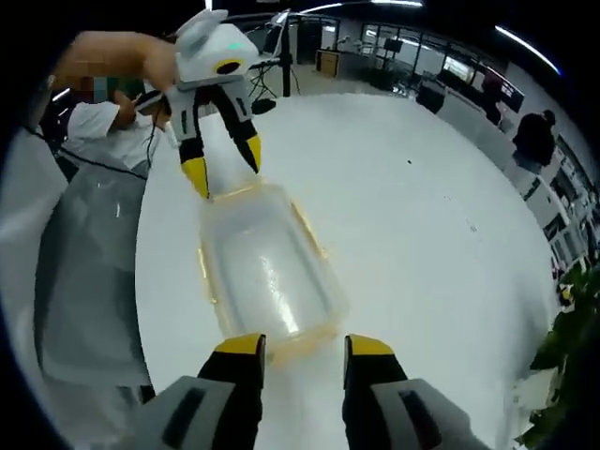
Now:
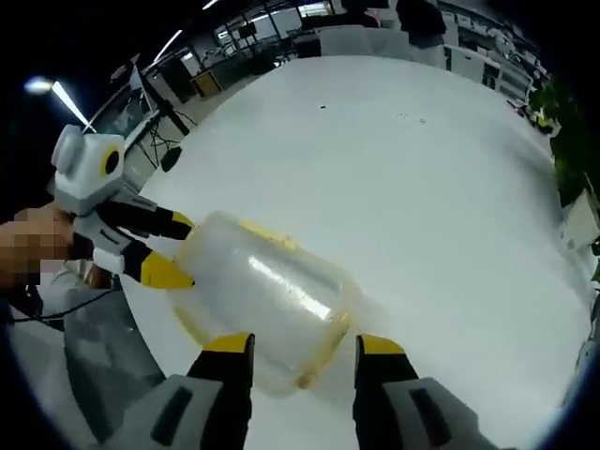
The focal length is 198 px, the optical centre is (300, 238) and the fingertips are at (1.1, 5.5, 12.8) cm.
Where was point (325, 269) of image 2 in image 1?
[332, 289]
